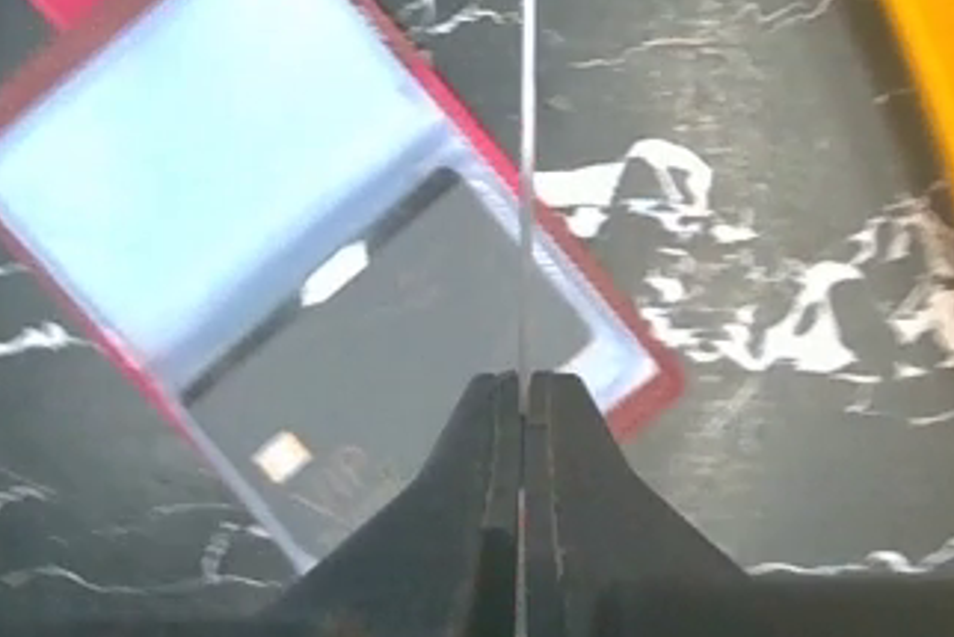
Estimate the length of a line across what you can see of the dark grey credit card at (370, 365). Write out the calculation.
Actual size ≈ 8.5 cm
Opposite edges: (237, 469), (520, 249)
Apparent size = √((520 − 237)² + (469 − 249)²) = 358 px
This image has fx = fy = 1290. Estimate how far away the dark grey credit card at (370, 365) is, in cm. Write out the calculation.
Distance = focal length × actual size / apparent size = 1290 × 8.5 / 358 = 30.6 cm
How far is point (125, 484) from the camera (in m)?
0.32
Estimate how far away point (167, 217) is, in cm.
29.8
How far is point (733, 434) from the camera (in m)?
0.32
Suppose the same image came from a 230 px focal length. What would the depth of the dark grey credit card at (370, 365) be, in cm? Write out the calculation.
Distance = focal length × actual size / apparent size = 230 × 8.5 / 358 = 5.5 cm
